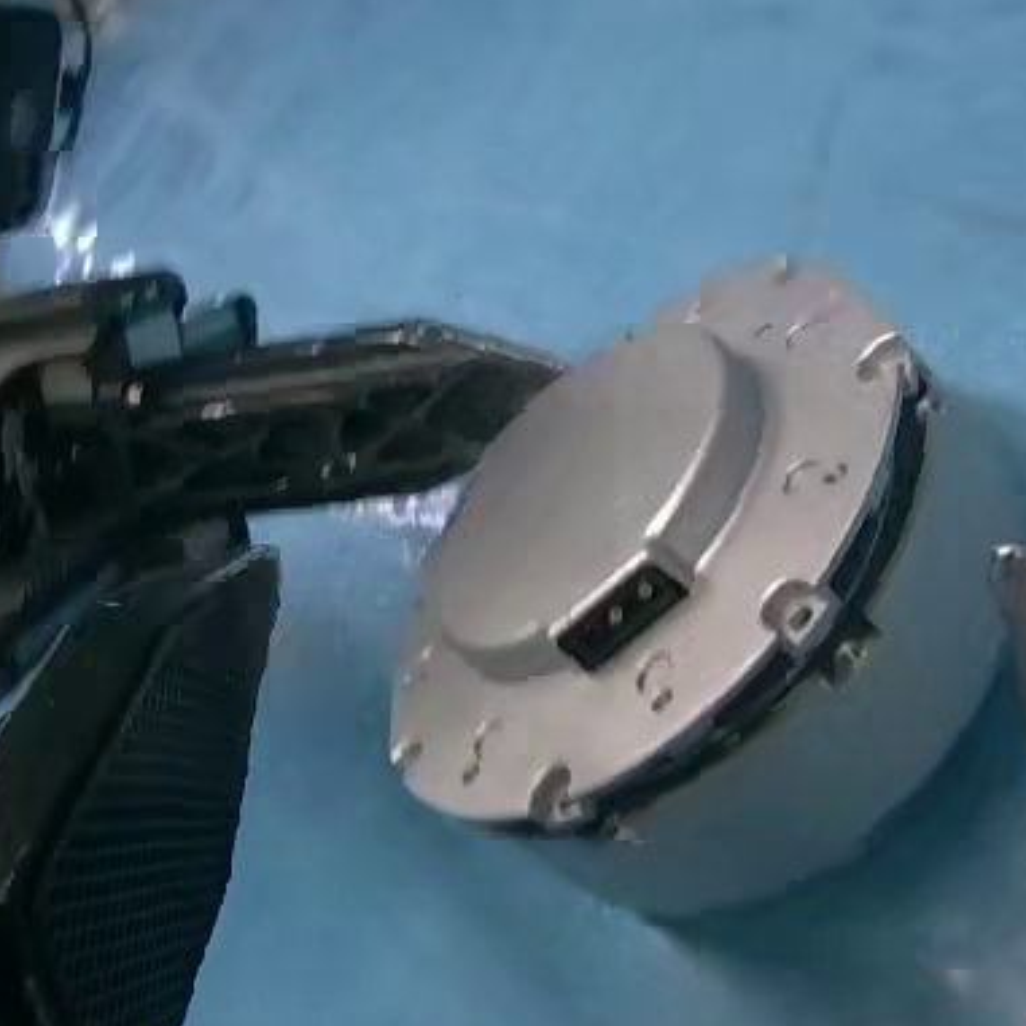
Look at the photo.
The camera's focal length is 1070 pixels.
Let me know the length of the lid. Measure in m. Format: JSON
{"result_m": 0.090}

